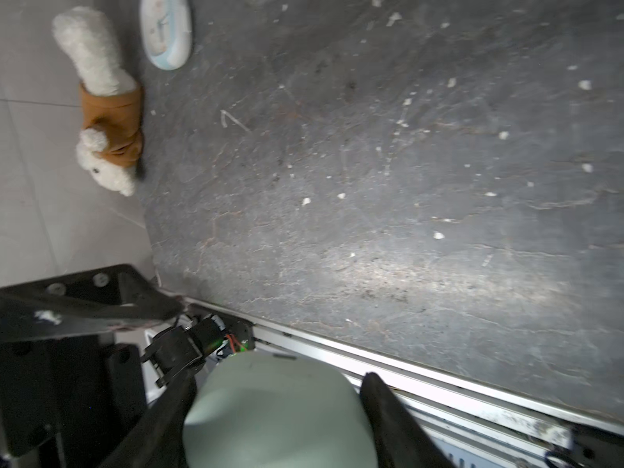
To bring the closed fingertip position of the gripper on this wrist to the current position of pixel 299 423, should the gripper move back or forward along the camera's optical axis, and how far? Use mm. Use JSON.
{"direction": "back", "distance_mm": 19}

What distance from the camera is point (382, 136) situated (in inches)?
11.59

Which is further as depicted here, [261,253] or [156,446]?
[261,253]

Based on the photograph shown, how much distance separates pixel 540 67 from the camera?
0.749 ft

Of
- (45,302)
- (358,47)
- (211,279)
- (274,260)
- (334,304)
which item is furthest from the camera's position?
(211,279)

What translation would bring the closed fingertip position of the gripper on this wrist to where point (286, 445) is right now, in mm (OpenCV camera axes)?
(6, 4, -21)

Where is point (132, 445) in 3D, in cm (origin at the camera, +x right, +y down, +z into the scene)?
(-4.3, 4.7, 5.7)

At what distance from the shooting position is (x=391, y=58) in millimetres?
273

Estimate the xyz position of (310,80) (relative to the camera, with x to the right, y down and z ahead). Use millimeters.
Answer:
(-4, -172, 317)

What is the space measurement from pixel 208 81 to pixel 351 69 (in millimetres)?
237

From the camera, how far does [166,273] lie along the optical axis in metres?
0.612

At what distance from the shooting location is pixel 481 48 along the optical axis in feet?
0.792

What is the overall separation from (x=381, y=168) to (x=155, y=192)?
498mm

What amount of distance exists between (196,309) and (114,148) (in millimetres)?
352

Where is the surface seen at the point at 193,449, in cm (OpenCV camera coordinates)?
(-3.3, 5.7, 6.9)

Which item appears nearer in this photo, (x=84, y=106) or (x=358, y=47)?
(x=358, y=47)

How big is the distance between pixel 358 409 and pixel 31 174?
74.8cm

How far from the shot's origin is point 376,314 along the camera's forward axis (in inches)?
13.76

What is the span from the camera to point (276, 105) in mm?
348

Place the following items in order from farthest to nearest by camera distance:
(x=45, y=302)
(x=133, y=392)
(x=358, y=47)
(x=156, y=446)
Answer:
(x=358, y=47) → (x=133, y=392) → (x=45, y=302) → (x=156, y=446)

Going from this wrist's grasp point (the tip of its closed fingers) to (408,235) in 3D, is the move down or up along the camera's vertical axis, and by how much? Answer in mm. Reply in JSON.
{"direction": "up", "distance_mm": 49}

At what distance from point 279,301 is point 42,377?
1.082 feet

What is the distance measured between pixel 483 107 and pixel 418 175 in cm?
7.1

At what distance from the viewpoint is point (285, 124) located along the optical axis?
34.8cm

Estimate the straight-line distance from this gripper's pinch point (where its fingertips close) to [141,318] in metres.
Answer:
0.062

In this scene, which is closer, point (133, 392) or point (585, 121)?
point (133, 392)

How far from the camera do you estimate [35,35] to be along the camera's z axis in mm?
485
